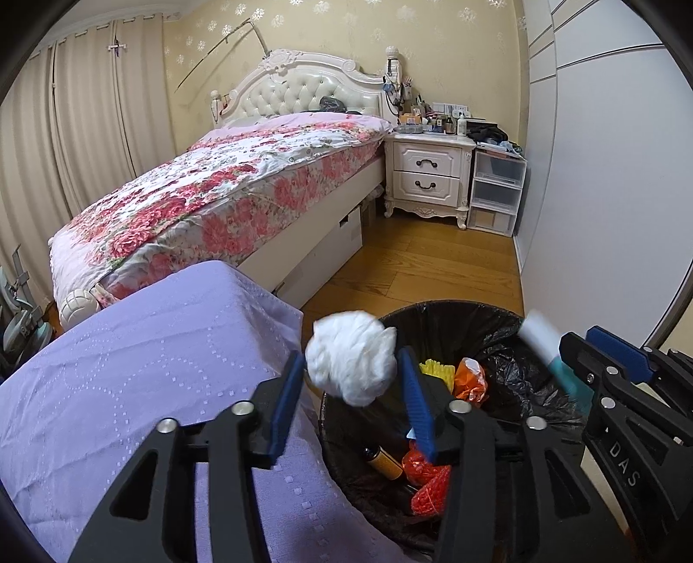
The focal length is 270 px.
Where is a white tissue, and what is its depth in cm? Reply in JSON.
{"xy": [350, 351], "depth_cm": 10.4}
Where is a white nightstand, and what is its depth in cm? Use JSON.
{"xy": [429, 169], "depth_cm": 139.8}
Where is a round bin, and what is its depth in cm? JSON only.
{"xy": [444, 331], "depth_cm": 32.3}
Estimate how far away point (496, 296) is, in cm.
109.6
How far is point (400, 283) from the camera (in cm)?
121.4
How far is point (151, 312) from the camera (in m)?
0.224
